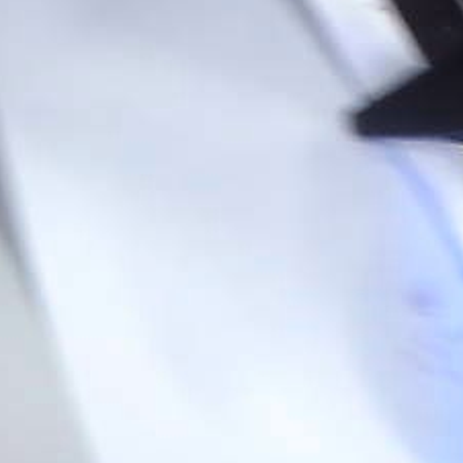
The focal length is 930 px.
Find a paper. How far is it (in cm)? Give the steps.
Location: (220, 271)
Endpoints: (33, 285), (424, 142)
Size in pixels = sqrt((424 - 33)^2 + (285 - 142)^2) = 416 px
Physical size ≈ 16.6 cm
Distance from the camera = focal length * physical size / size in pixels = 930 * 16.6 / 416 = 37.1 cm
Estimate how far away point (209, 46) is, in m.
0.384
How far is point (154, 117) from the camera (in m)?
0.382
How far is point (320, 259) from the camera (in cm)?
38.4
